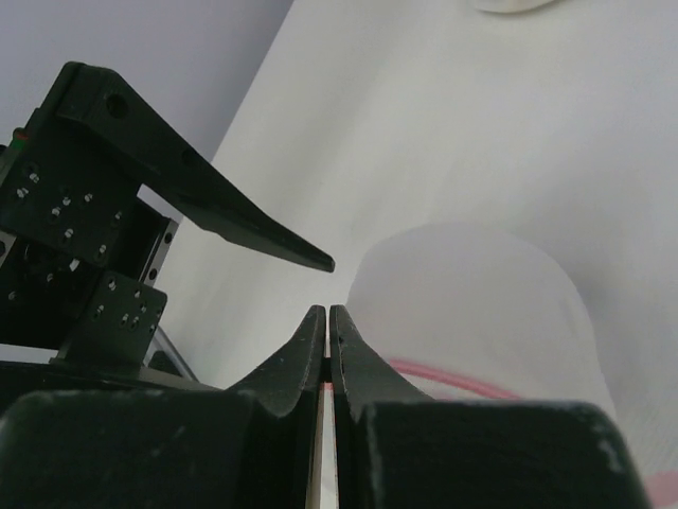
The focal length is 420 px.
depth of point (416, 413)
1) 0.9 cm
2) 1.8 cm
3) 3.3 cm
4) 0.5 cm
3
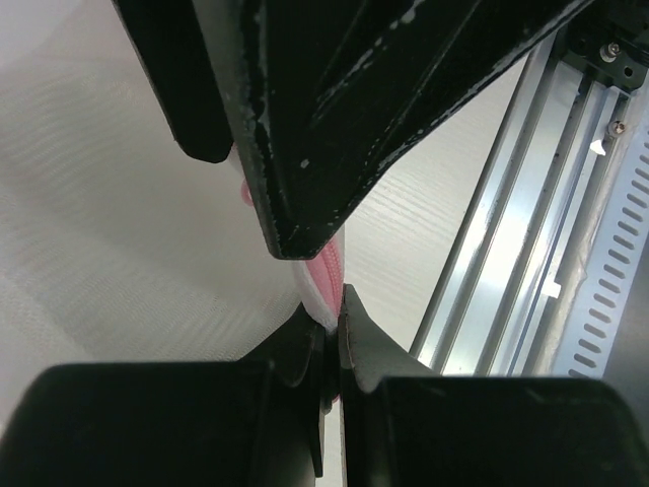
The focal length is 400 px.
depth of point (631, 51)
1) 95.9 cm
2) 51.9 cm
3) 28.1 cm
3
